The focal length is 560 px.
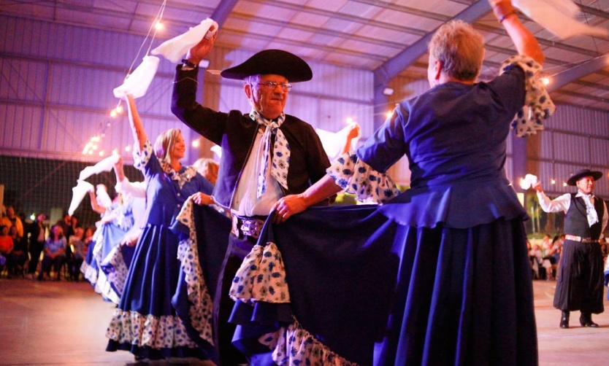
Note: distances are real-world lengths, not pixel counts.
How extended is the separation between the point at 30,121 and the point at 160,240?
10.9m

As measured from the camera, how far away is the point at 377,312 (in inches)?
75.9

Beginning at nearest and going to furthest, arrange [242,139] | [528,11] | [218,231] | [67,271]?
[528,11] → [242,139] → [218,231] → [67,271]

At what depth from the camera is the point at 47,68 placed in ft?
42.6

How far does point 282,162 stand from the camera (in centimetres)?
241

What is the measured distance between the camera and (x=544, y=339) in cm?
446

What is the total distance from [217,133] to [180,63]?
1.18ft

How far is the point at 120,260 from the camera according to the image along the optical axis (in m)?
4.24

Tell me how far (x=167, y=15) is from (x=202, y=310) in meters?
11.1

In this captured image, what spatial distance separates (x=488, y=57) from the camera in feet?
49.2

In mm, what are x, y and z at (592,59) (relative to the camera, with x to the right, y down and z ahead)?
(7432, -3193, 14484)

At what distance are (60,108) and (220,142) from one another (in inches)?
466

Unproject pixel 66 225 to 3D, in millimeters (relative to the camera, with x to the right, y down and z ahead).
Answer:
(-4677, 841, 11047)

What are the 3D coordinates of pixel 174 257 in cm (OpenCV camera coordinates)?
(-80, 46, 345)

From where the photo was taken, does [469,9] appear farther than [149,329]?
Yes

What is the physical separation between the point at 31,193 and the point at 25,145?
1120 millimetres

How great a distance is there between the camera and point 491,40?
14008mm

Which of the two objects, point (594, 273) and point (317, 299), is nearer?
point (317, 299)

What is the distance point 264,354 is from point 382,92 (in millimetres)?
14181

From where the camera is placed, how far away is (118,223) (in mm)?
6250

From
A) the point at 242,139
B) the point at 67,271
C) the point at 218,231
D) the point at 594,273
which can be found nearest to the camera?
the point at 242,139

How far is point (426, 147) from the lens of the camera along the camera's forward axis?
1757 mm

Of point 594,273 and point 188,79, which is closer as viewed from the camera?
point 188,79
